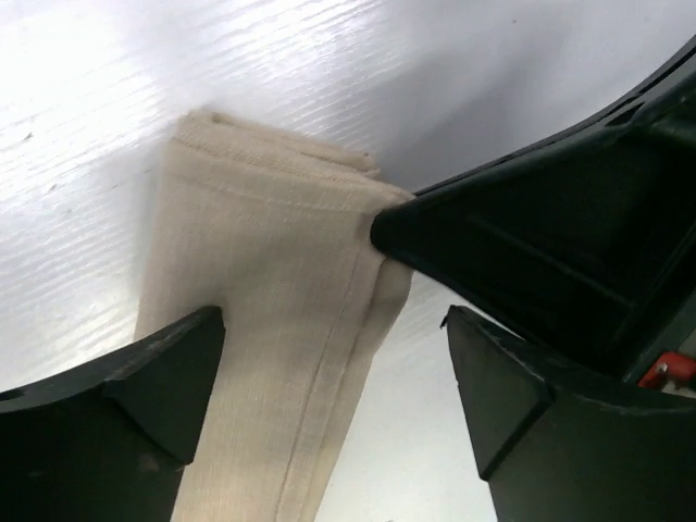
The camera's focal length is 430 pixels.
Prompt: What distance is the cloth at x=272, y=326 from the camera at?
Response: 164 millimeters

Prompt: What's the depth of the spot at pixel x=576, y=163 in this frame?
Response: 97 millimeters

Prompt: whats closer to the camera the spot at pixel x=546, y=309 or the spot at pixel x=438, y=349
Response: the spot at pixel x=546, y=309

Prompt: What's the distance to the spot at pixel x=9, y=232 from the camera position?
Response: 141 millimeters

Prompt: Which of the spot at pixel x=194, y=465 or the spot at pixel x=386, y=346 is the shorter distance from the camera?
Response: the spot at pixel x=194, y=465

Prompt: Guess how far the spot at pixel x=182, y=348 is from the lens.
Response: 121 millimeters

